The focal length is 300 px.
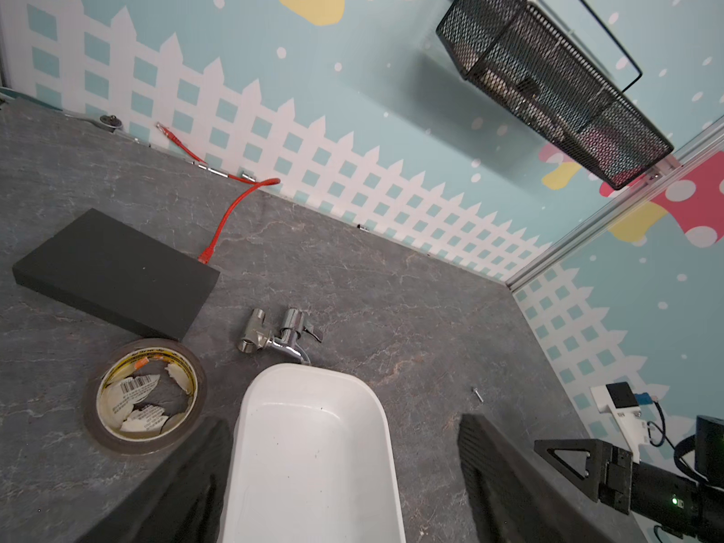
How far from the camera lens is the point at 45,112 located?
0.39m

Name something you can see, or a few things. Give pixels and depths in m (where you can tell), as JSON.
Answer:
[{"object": "red cable", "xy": [231, 211]}, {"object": "flat black box", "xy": [113, 268], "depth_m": 0.305}, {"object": "tape roll", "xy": [138, 442], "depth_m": 0.247}, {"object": "metal fitting", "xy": [292, 322], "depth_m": 0.398}]

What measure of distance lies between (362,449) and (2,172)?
0.51 meters

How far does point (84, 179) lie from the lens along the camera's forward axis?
1.210 feet

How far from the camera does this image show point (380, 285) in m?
0.60

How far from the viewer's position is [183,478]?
0.224 feet

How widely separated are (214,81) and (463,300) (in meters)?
0.65

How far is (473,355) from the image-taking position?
631 millimetres

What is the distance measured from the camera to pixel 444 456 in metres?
0.45

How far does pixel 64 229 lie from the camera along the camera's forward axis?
11.73 inches

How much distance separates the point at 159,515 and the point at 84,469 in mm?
271

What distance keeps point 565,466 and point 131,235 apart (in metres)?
0.63

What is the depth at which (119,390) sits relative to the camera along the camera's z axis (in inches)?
10.46

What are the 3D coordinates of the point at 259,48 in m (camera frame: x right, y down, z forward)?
(-0.157, -0.316, 0.439)

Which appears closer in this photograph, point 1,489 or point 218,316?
point 1,489

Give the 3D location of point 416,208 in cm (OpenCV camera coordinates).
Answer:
(12.3, -13.9, 71.9)

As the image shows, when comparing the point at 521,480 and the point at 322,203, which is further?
the point at 322,203

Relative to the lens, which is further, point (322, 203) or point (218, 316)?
point (322, 203)
